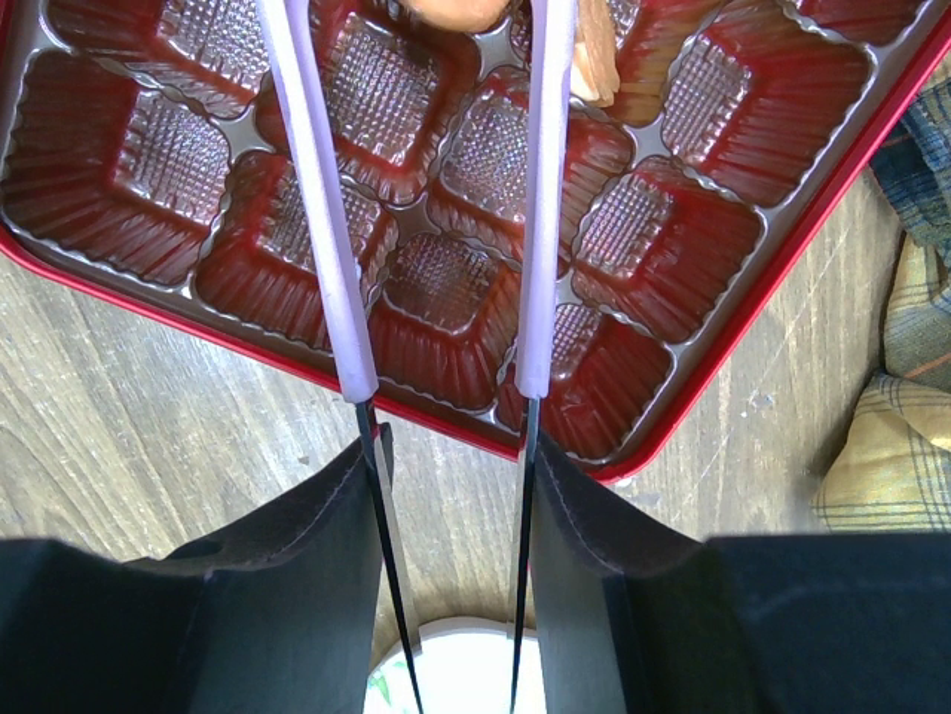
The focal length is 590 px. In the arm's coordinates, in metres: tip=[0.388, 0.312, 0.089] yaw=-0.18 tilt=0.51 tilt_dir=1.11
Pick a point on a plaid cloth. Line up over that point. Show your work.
Plaid cloth: pixel (886, 482)
Where the gripper would land: (449, 410)
Offset right in the picture ≈ 0.170 m
Offset up in the picture ≈ -0.054 m
Picture right, in the arm's axes = (cos(yaw), sin(yaw)) = (cos(-0.18), sin(-0.18)) = (0.984, -0.179)
Picture up, in the arm's axes = (-sin(yaw), cos(yaw)) = (0.179, 0.984)
Move = offset right × picture right + offset up × picture up = 0.170 × (0.984, -0.179) + (-0.054) × (0.179, 0.984) = (0.158, -0.084) m
Target = tip + move = (0.388, 0.312) + (0.158, -0.084) = (0.546, 0.228) m
Length of the move = √(0.158² + (-0.084)²) = 0.179 m
Lined up before the move (within 0.02 m)? 0.179 ≥ 0.02, so no
